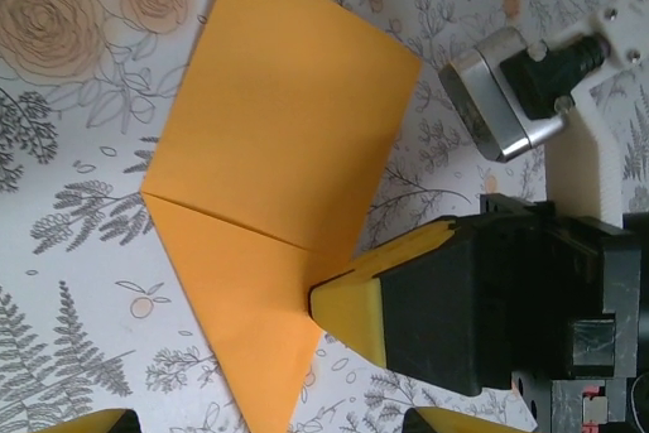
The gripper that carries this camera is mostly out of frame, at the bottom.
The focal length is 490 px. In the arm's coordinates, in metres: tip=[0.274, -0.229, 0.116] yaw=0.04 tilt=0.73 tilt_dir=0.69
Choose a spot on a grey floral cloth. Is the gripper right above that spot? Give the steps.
Grey floral cloth: at (20, 306)
Going straight down, the gripper lands at: (104, 340)
Offset right in the picture ≈ -0.027 m
Offset up in the picture ≈ 0.015 m
Picture right, in the arm's axes = (cos(yaw), sin(yaw)) = (cos(0.04), sin(0.04)) = (0.999, 0.040)
Picture up, in the arm's axes = (-sin(yaw), cos(yaw)) = (-0.040, 0.999)
Move = offset right * picture right + offset up * picture up = -0.027 * (0.999, 0.040) + 0.015 * (-0.040, 0.999) = (-0.028, 0.014) m
New position = tip + move = (0.274, -0.229) + (-0.028, 0.014) = (0.246, -0.215) m
Distance to move = sqrt((-0.028)^2 + 0.014^2) = 0.031 m
Lined up (within 0.02 m)? 0.031 >= 0.02, so no
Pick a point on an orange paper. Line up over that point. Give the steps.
Orange paper: at (267, 167)
Going straight down, the gripper lands at: (104, 340)
Offset right in the picture ≈ 0.071 m
Offset up in the picture ≈ 0.066 m
Picture right, in the arm's axes = (cos(yaw), sin(yaw)) = (cos(0.04), sin(0.04)) = (0.999, 0.040)
Picture up, in the arm's axes = (-sin(yaw), cos(yaw)) = (-0.040, 0.999)
Move = offset right * picture right + offset up * picture up = 0.071 * (0.999, 0.040) + 0.066 * (-0.040, 0.999) = (0.068, 0.069) m
New position = tip + move = (0.274, -0.229) + (0.068, 0.069) = (0.342, -0.160) m
Distance to move = sqrt(0.068^2 + 0.069^2) = 0.097 m
Lined up before the move (within 0.02 m)? 0.097 >= 0.02, so no
